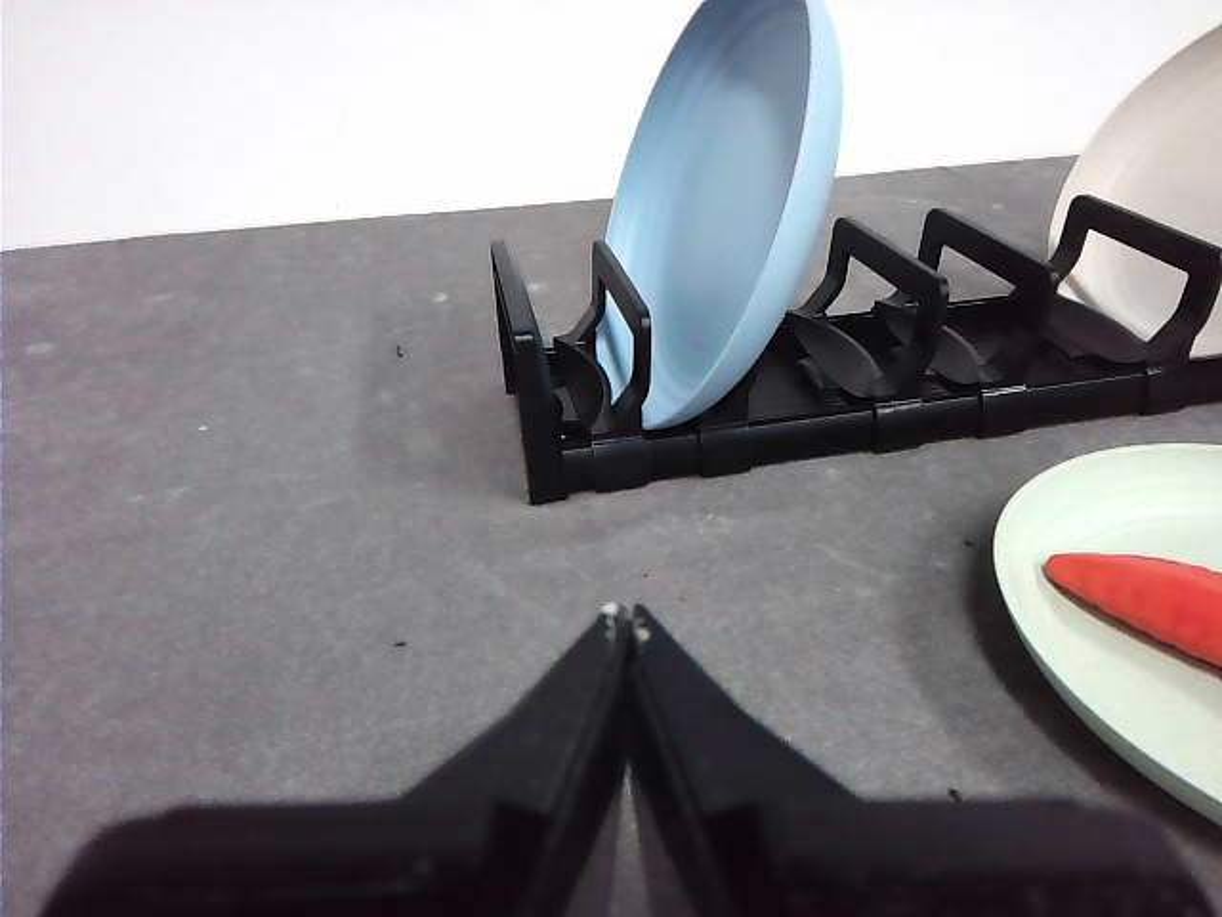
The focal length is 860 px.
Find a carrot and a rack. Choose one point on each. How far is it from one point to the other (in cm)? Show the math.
Carrot: at (1169, 600), depth ≈ 27.7 cm
Rack: at (913, 371), depth ≈ 39.4 cm
Offset across the image ≈ 9.5 cm
Depth offset = 39.4 - 27.7 = 11.7 cm
Total distance = √(offset across the image² + depth offset²) = √(9.5² + 11.7²) = 15.1 cm
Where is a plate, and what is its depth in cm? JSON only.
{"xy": [1138, 497], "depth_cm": 33.9}
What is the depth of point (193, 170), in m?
0.673
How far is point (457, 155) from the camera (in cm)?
71.0
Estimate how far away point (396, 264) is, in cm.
61.7
